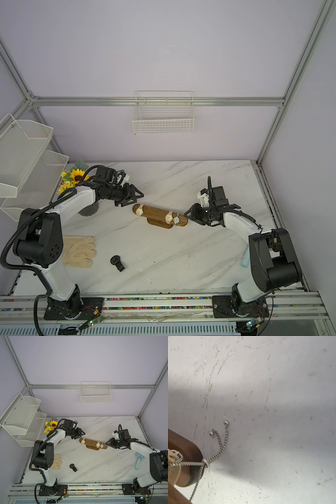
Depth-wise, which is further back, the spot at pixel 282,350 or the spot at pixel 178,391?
It's the spot at pixel 178,391.
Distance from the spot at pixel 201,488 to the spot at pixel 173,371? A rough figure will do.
My estimate is 6 inches.
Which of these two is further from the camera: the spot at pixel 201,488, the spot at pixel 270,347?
I think the spot at pixel 201,488.
